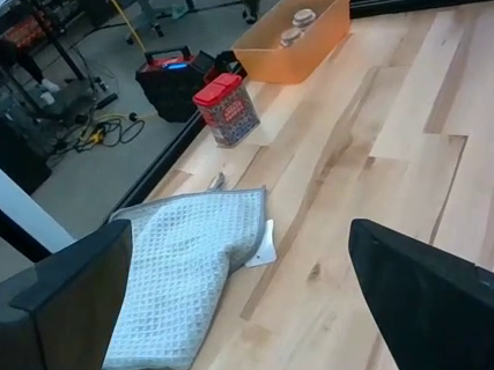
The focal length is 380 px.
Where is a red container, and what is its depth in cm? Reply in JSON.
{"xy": [223, 103], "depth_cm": 51.3}
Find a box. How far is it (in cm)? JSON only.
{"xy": [275, 65], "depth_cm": 58.9}
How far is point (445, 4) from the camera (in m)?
0.566
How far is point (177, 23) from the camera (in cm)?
417.5
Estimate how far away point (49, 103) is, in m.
3.674
